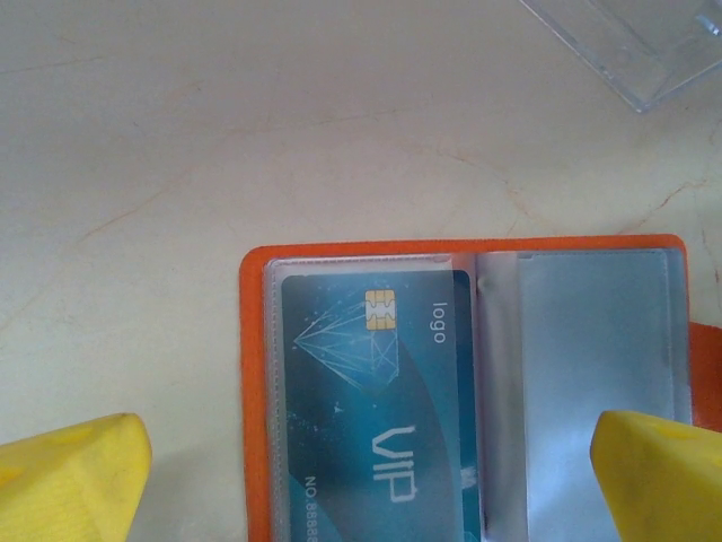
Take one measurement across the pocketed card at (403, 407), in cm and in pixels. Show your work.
Physical size ~ 5.5 cm
Endpoints: (285, 411), (475, 405)
Size in pixels = sqrt((475 - 285)**2 + (411 - 405)**2) = 190 px
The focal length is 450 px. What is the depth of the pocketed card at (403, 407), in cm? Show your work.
Depth = focal length * physical size / size in pixels = 450 * 5.5 / 190 = 13.0 cm
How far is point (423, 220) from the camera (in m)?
0.140
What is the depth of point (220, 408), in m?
0.127
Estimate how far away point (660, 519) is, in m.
0.073
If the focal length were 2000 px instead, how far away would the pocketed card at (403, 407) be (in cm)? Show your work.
Depth = focal length * physical size / size in pixels = 2000 * 5.5 / 190 = 57.9 cm
